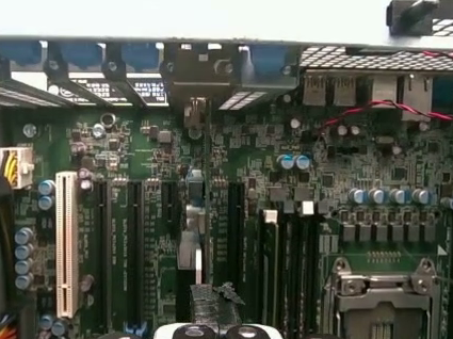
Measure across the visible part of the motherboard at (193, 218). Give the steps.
Physical span ≈ 27.3 cm
Edges: (17, 214), (451, 226)
Span in the image = √((451 − 17)² + (226 − 214)²) = 434 px
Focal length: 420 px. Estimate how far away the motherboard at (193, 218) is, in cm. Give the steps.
Distance from the camera = focal length × physical span ÷ span in the image = 420 × 27.3 ÷ 434 = 26.4 cm
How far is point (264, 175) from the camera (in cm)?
26.0
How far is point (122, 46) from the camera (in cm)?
13.3
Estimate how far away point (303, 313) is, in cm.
26.2
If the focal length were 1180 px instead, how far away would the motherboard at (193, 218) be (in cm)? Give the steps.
Distance from the camera = focal length × physical span ÷ span in the image = 1180 × 27.3 ÷ 434 = 74.2 cm
